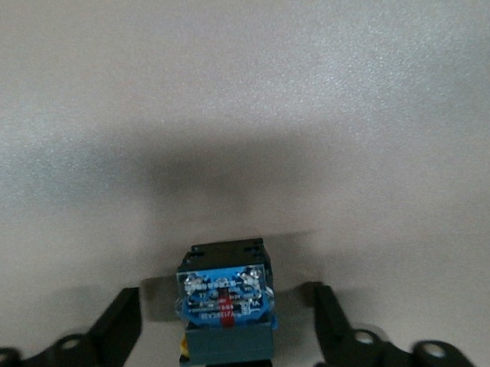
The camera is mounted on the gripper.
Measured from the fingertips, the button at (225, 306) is 3.9cm away.
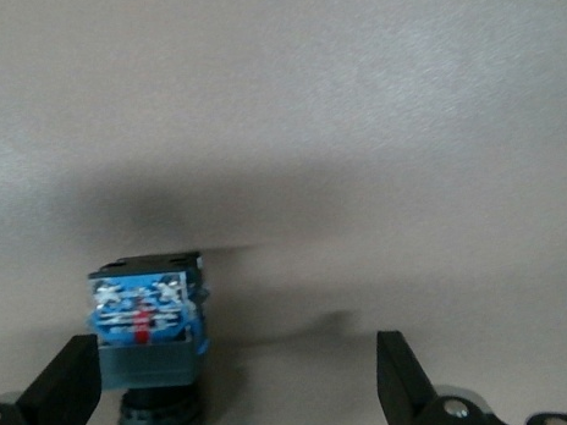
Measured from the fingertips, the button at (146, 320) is 3.2cm away.
